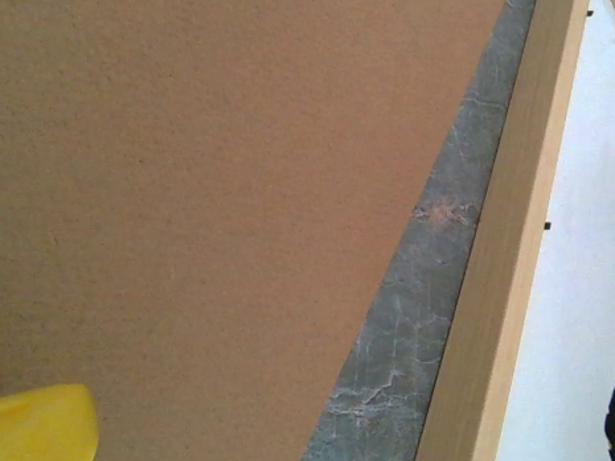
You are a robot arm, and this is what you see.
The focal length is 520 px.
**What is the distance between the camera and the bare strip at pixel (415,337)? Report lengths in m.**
Around 0.213 metres.

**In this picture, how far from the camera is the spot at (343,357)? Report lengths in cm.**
That's 17.9 centimetres.

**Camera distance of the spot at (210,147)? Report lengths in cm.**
14.5 centimetres, roughly.

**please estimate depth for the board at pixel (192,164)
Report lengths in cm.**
It's about 14.1 centimetres away.

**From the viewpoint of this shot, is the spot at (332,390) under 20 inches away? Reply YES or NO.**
YES

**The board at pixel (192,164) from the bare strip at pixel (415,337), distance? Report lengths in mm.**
Estimated: 121 millimetres.

